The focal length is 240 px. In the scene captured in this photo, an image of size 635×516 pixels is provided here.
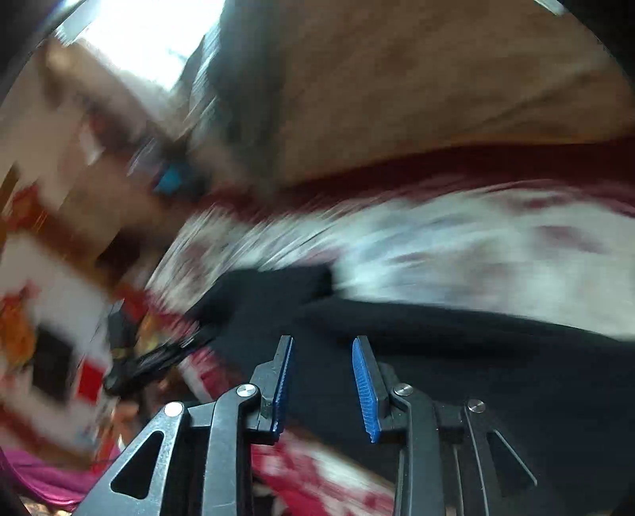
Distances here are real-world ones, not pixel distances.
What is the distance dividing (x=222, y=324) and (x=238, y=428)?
0.859 feet

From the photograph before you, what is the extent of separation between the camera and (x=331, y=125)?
0.402 meters

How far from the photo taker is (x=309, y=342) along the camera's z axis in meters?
0.211

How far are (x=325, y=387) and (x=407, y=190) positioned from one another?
0.266 m

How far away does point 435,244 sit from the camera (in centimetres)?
21.0

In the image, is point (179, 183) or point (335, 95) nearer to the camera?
point (335, 95)

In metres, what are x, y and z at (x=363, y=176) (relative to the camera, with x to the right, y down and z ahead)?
(0.081, -0.186, 0.405)

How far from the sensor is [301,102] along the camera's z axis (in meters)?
0.420

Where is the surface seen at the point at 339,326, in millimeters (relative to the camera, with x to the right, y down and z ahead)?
(16, 36, 192)

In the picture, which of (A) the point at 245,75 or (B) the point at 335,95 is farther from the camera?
(A) the point at 245,75

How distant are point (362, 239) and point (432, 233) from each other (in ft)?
0.305

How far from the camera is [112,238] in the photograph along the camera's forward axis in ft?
4.013

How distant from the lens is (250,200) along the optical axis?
68.9 centimetres

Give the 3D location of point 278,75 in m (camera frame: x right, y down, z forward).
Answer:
(-0.085, -0.441, 0.386)

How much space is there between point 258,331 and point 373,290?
0.414 feet

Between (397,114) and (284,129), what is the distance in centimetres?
29.3

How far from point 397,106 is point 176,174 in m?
1.043

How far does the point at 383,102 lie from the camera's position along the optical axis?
0.306 meters

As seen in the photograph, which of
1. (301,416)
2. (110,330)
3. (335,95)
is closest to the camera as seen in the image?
(301,416)

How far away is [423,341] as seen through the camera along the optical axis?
0.150m

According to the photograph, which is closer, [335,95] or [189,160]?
[335,95]

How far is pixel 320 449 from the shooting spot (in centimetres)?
17.8

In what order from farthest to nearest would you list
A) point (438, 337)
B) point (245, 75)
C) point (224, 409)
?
point (245, 75)
point (438, 337)
point (224, 409)
